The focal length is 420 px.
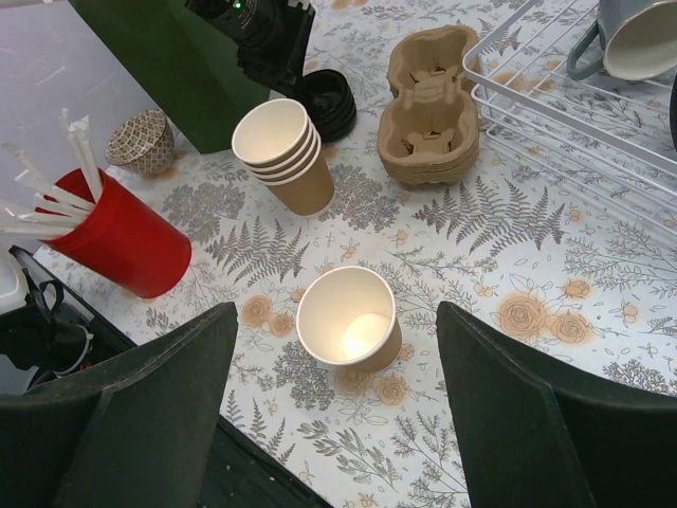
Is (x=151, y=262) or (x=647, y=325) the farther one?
(x=151, y=262)

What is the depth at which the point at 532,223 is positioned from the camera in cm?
42.9

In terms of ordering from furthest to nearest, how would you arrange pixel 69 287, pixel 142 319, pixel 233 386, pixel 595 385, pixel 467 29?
1. pixel 69 287
2. pixel 142 319
3. pixel 467 29
4. pixel 233 386
5. pixel 595 385

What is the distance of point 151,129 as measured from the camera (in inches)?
25.95

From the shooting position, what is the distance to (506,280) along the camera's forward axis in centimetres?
41.1

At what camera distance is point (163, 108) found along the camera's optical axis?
1.915 ft

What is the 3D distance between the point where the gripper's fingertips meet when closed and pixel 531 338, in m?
0.29

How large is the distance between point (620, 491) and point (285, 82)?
51.3cm

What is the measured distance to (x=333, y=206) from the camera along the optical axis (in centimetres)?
53.0

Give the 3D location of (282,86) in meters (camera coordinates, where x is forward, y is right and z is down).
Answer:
(0.507, -0.069, -0.211)

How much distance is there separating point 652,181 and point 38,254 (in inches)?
34.15

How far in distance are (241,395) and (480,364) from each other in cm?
39.4

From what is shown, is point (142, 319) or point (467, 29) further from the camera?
point (142, 319)

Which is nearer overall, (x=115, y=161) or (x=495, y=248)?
(x=495, y=248)

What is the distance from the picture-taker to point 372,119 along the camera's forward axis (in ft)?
1.90

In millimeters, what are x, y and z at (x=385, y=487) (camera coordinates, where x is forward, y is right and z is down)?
(362, 41, 200)

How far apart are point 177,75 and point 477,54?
0.37 meters

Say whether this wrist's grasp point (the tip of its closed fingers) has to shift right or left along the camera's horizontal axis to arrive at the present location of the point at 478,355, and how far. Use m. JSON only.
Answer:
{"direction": "right", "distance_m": 0.037}

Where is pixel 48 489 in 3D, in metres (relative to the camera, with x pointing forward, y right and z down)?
(0.059, -0.041, 0.033)

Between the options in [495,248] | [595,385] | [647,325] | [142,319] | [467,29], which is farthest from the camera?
[142,319]

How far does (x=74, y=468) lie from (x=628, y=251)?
1.479 feet

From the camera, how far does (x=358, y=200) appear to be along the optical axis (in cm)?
52.1

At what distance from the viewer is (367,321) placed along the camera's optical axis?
0.44 m

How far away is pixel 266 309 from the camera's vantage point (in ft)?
1.61

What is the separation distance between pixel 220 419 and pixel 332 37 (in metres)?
0.62

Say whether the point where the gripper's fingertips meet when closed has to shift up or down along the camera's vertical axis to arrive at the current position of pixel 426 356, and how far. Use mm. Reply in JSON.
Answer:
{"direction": "down", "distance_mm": 75}

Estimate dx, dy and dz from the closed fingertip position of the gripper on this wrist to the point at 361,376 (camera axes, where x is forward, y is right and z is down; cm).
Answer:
(26.6, 2.4, 9.8)
